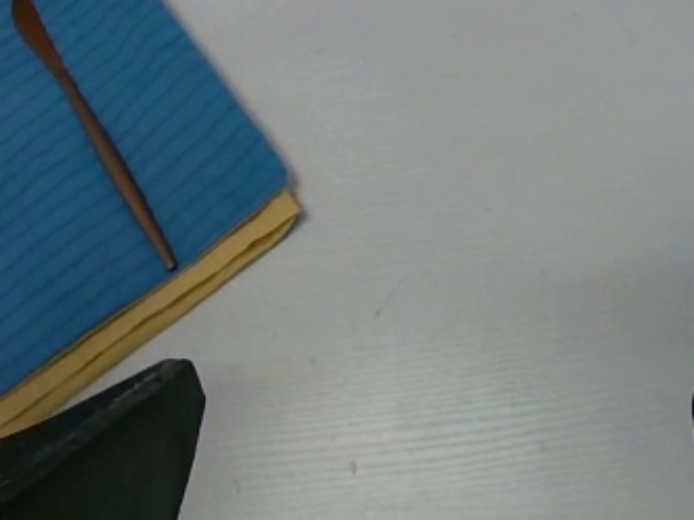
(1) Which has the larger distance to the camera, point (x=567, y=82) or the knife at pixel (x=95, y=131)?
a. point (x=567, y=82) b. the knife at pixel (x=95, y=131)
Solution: b
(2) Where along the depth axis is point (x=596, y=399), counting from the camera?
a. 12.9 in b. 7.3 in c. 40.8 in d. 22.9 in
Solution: a
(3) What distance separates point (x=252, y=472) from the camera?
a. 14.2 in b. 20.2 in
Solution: a
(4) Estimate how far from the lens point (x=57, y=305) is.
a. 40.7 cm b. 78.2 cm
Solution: a
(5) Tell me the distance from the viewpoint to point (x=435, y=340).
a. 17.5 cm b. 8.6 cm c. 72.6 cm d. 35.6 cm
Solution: d
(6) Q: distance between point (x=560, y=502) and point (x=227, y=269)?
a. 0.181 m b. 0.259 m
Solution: a
